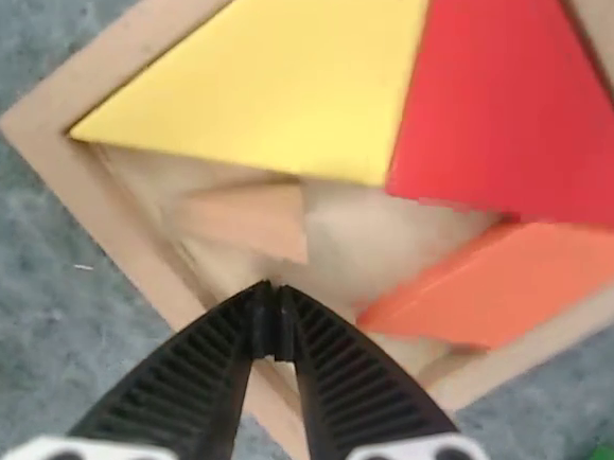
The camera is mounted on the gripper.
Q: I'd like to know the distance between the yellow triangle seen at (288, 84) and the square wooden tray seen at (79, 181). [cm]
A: 5.3 centimeters
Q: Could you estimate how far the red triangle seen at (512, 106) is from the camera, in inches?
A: 4.1 inches
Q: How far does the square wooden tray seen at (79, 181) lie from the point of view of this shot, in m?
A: 0.109 meters
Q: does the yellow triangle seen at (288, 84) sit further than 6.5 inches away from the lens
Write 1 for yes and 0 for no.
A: 0
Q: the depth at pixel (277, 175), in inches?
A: 4.6 inches
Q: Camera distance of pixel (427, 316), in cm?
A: 12.1 centimeters
